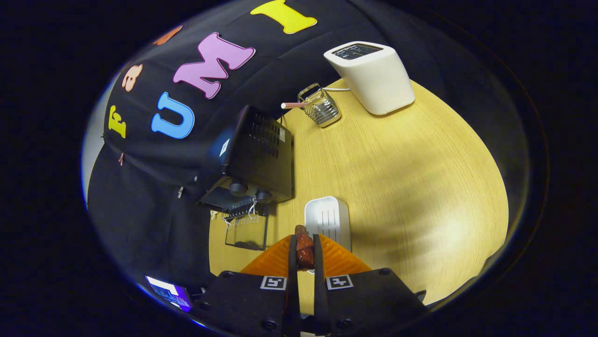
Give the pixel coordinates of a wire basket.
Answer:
[321,106]

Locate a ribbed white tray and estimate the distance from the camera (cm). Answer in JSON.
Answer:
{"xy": [329, 217], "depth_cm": 26.2}

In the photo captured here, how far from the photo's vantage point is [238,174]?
267 millimetres

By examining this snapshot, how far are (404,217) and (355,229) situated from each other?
0.09 m

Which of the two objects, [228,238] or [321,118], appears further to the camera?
[228,238]

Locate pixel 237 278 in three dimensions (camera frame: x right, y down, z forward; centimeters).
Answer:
(-3.8, 6.7, 6.1)

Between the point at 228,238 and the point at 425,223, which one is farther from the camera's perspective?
the point at 228,238

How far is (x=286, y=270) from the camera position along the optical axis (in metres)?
0.08

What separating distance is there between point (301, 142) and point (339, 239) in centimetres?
33.6

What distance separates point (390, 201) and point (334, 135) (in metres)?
0.23

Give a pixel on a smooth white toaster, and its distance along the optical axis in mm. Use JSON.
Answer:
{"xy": [373, 75], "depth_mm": 181}

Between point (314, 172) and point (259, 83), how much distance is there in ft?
1.76

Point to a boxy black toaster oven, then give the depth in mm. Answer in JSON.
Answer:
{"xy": [259, 157], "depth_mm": 322}

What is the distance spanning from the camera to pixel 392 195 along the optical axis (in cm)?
22.1

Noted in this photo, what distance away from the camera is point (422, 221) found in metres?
0.17

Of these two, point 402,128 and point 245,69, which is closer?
point 402,128

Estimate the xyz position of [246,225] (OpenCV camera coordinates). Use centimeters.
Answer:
(-19.2, 19.7, 47.0)

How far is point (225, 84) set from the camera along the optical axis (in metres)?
0.51

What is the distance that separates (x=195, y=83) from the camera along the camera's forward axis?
0.45 m

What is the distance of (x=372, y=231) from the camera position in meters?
0.22

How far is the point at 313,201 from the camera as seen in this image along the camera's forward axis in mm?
279
